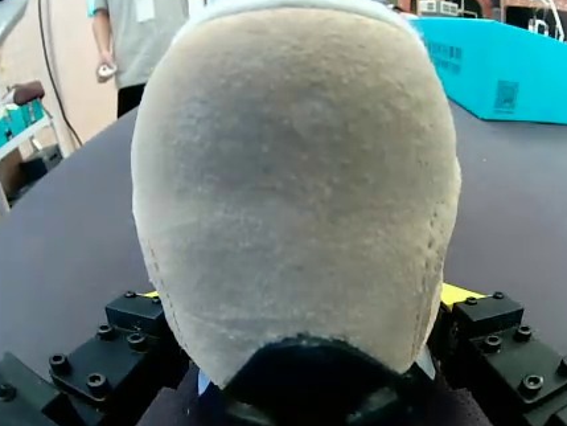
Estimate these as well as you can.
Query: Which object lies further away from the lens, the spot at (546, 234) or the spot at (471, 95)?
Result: The spot at (471, 95) sits farther back.
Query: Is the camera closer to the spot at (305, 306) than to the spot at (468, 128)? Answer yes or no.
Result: yes
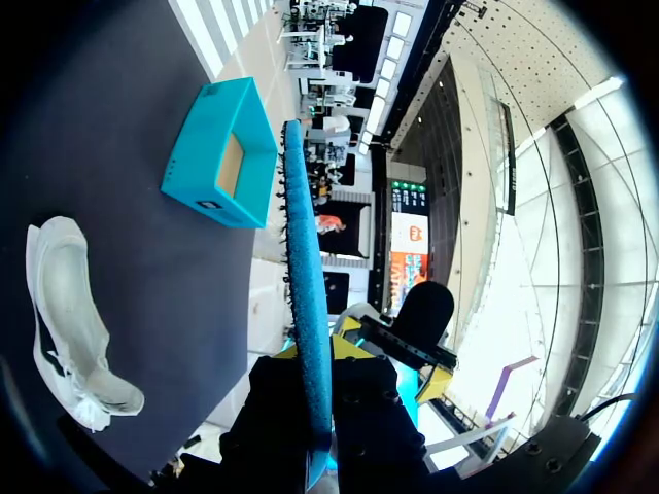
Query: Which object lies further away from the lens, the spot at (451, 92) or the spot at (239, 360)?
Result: The spot at (451, 92) sits farther back.
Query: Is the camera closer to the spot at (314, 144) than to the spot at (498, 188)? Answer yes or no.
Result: no
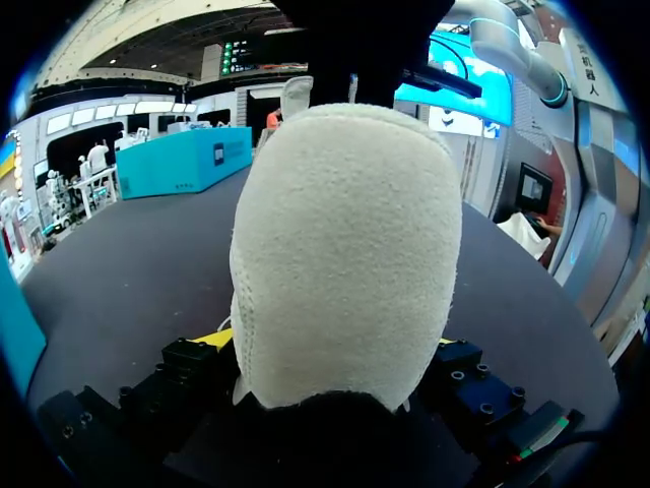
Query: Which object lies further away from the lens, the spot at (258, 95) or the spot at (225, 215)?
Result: The spot at (258, 95) sits farther back.
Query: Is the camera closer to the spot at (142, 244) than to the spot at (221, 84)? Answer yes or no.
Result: yes
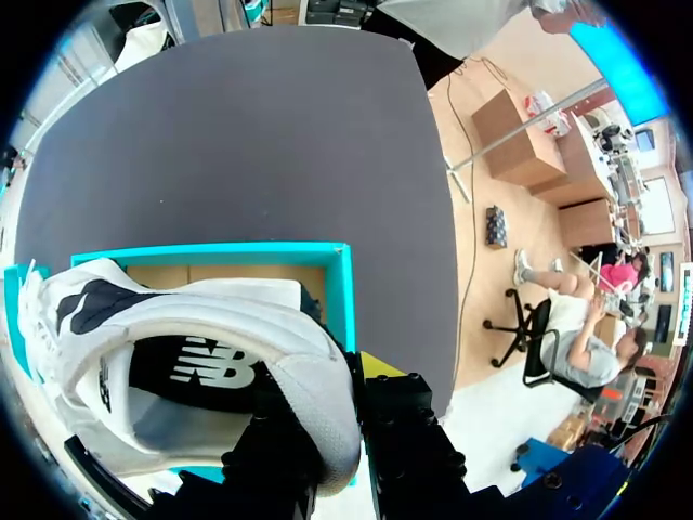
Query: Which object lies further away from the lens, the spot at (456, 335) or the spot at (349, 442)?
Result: The spot at (456, 335) sits farther back.
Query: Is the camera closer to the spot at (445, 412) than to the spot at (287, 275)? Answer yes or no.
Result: no
